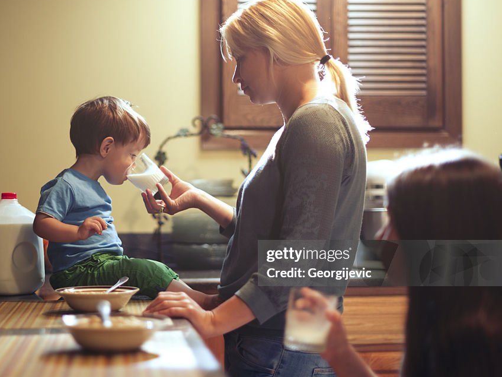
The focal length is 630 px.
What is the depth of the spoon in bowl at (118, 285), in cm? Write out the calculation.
Edge pixels: (107, 293), (127, 276)
Real span ≈ 4.8 cm
Span in the image = sqrt((127 - 107)^2 + (293 - 276)^2) = 26 px
Distance = focal length * real span / span in the image = 630 * 4.8 / 26 = 116.3 cm
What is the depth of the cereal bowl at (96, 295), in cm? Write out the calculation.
Edge pixels: (55, 292), (138, 290)
Real span ≈ 14.0 cm
Span in the image = sqrt((138 - 55)^2 + (292 - 290)^2) = 83 px
Distance = focal length * real span / span in the image = 630 * 14.0 / 83 = 106.3 cm
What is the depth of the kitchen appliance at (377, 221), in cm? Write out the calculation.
Edge pixels: (380, 159), (369, 268)
Real span ≈ 35.9 cm
Span in the image = sqrt((380 - 369)^2 + (268 - 159)^2) = 110 px
Distance = focal length * real span / span in the image = 630 * 35.9 / 110 = 205.6 cm
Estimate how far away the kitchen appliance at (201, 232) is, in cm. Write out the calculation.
Edge pixels: (209, 179), (194, 270)
Real span ≈ 30.3 cm
Span in the image = sqrt((209 - 194)^2 + (270 - 179)^2) = 92 px
Distance = focal length * real span / span in the image = 630 * 30.3 / 92 = 207.5 cm
